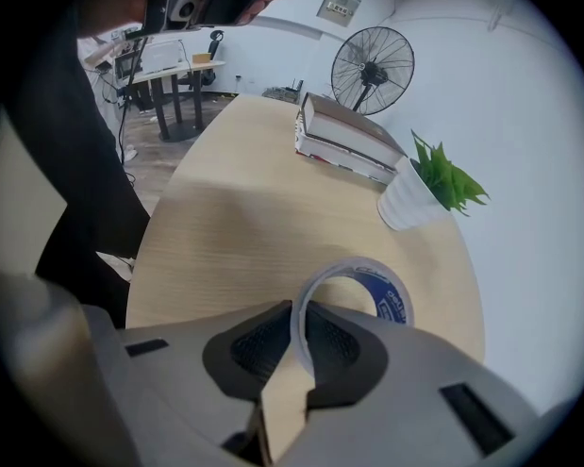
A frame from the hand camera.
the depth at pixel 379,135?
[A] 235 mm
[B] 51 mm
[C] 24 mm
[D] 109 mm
[A]
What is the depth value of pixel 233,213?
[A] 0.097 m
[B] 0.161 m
[B]
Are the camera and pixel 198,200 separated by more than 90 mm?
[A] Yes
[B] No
[A]
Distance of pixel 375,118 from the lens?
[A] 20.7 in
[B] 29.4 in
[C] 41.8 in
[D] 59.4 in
[C]
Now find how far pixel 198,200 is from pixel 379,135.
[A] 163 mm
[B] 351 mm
[B]
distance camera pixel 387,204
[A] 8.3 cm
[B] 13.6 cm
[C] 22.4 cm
[C]
